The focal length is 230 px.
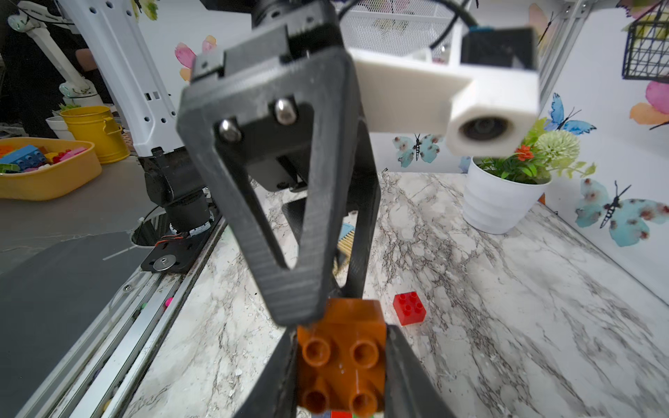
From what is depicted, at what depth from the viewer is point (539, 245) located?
1.450ft

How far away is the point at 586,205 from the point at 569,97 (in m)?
0.23

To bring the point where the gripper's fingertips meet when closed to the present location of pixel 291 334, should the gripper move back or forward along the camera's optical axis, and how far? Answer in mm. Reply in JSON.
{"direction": "back", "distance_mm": 19}

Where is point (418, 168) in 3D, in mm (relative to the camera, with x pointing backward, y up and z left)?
(-724, 114, -253)

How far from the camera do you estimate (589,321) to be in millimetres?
324

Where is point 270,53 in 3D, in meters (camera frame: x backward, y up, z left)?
(-0.073, 0.045, 0.021)

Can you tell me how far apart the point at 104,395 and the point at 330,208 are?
342 millimetres

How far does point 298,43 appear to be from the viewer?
7.6 centimetres

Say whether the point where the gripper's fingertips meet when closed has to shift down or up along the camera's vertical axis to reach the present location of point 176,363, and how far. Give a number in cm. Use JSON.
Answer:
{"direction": "down", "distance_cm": 11.4}

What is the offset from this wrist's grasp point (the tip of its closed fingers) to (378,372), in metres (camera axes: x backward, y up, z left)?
(0.024, 0.004, -0.012)

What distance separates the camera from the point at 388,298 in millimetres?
342

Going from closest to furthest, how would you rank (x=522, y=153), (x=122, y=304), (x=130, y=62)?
1. (x=130, y=62)
2. (x=122, y=304)
3. (x=522, y=153)

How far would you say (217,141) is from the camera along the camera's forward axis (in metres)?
0.07

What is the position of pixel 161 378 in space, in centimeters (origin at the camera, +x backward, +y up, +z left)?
(-25.3, -17.3, 18.9)

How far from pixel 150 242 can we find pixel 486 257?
584 mm

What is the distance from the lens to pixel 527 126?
0.281 ft

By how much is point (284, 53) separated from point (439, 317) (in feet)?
1.14

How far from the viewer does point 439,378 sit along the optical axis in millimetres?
261

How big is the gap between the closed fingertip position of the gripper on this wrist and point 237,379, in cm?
22.8

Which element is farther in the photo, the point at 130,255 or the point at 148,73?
the point at 130,255

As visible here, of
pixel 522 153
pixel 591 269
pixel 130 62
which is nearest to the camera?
pixel 130 62

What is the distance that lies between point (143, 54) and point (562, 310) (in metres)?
0.65

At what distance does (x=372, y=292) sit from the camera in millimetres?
348

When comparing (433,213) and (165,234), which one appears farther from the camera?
(433,213)

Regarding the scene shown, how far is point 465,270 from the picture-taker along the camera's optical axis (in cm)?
38.8

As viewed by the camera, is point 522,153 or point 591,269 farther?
point 591,269

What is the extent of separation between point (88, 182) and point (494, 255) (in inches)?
34.76
